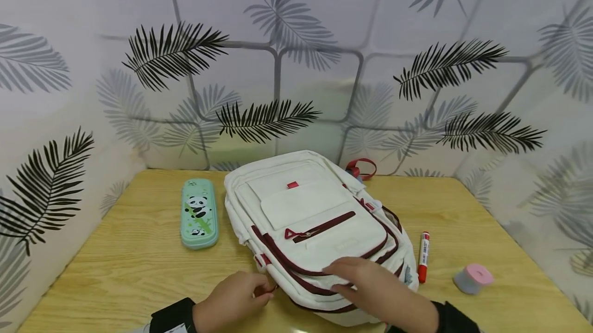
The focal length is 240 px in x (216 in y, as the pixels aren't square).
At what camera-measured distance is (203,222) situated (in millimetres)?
527

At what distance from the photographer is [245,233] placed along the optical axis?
0.486 metres

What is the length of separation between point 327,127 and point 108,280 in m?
0.611

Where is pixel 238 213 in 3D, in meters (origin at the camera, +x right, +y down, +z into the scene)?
(-0.123, 0.113, 0.519)

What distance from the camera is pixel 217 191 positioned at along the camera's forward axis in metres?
0.657

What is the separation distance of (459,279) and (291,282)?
35.7cm

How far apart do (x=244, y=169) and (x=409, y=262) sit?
435mm

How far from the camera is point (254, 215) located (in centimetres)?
50.9

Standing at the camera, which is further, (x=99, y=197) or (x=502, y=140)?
(x=502, y=140)

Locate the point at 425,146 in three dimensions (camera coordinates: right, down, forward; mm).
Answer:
(372, -67, 686)

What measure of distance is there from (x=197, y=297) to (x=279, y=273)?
0.163 metres

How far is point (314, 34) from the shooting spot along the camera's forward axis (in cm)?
49.6

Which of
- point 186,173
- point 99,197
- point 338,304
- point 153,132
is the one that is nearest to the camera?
point 338,304

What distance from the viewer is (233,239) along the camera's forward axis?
0.541 m

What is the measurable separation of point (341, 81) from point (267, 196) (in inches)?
13.83

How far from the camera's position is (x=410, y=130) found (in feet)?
2.123

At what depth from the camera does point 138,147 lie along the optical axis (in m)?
0.672

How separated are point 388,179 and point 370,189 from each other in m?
0.084

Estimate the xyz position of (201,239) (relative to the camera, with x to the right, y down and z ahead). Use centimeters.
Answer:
(-19.8, 16.8, 50.3)

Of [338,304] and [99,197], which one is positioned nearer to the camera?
[338,304]

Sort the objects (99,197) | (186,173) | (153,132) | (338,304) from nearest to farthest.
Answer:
(338,304), (99,197), (153,132), (186,173)

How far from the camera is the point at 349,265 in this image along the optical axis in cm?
31.8
